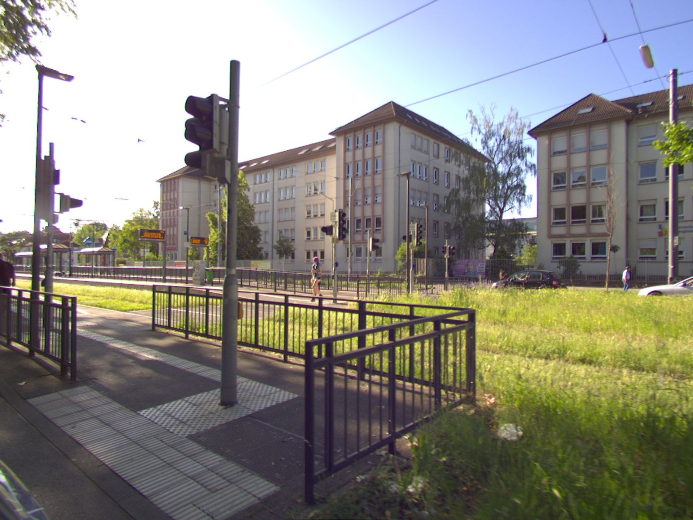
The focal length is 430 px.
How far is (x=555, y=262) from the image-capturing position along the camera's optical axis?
40.7 metres

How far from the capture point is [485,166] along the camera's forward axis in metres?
39.9

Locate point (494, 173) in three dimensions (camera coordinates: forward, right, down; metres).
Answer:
(39.74, 13.59, -7.67)

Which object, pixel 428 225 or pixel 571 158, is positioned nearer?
pixel 571 158

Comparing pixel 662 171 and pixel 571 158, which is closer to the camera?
pixel 662 171

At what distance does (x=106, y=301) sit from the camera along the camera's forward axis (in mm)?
15981

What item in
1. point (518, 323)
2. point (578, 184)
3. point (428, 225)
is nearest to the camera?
point (518, 323)

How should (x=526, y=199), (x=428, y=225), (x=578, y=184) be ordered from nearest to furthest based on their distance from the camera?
(x=578, y=184) < (x=526, y=199) < (x=428, y=225)

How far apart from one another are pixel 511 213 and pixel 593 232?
284 inches

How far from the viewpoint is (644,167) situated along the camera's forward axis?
136ft

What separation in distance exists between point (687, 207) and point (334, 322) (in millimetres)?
38121

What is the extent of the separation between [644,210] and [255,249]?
154 feet

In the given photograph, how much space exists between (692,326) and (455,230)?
4097cm

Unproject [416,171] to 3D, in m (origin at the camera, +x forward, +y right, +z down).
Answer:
(51.13, 8.26, -10.12)

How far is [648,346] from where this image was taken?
6.46 metres

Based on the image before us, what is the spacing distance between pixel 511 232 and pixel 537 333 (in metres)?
35.3

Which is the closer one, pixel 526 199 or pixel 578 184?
pixel 578 184

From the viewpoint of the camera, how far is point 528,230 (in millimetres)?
43732

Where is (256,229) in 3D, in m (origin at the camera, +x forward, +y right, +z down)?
(63.57, -13.37, -4.41)

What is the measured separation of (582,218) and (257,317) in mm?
43088

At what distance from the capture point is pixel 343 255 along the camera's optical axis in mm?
51915

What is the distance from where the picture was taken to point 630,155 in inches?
1488

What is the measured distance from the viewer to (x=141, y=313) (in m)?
12.4
